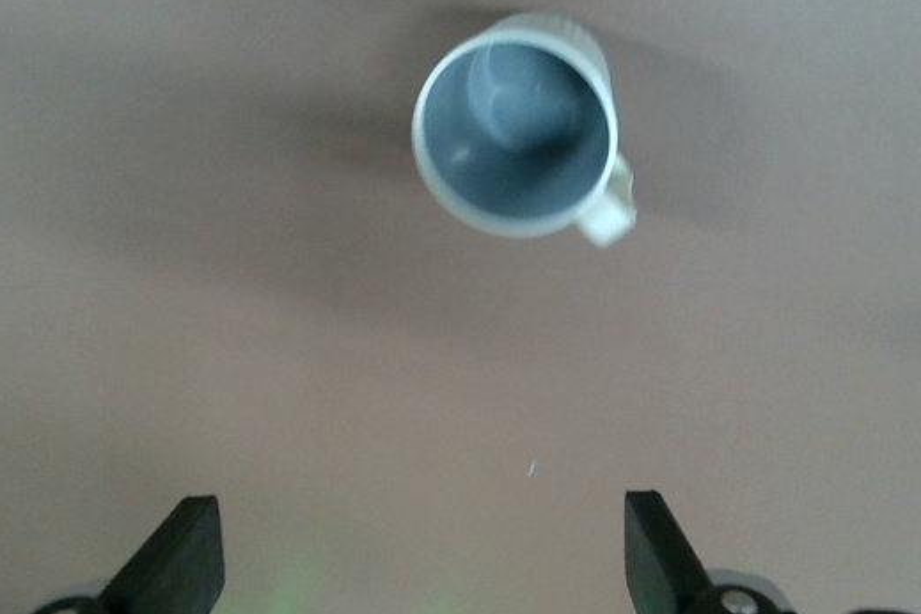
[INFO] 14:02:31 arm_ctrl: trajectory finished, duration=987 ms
<question>how to center the jaws on the cup at <519, 128>? left or right, up or down, how much</question>
<answer>0.038 metres to the right and 0.101 metres up in the gripper frame.</answer>
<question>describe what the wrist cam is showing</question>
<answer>A pale mug with a blue-grey inside sits on a plain brownish-beige surface, with two black gripper jaws at the bottom edge.</answer>
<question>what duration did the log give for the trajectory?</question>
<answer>987 ms</answer>
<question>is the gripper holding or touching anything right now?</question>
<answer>No, the jaws are open and there's nothing between them.</answer>
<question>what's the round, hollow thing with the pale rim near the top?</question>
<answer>A mug with a handle</answer>
<question>Say the depth of the cup at <519, 128>.</question>
<answer>Close to 0.360 metres.</answer>
